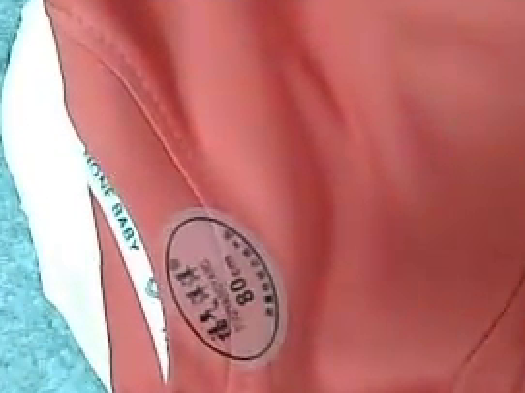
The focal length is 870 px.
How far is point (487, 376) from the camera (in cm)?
21.1
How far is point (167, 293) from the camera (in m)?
0.189
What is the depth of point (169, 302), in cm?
18.9
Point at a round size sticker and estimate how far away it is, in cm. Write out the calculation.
Location: (221, 281)
Opposite edges: (187, 213), (260, 360)
Size in pixels = sqrt((260 - 187)^2 + (360 - 213)^2) = 164 px
Real size: about 3.6 cm
Depth = focal length * real size / size in pixels = 870 * 3.6 / 164 = 19.1 cm
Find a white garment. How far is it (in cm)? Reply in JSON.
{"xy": [55, 175], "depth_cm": 22.8}
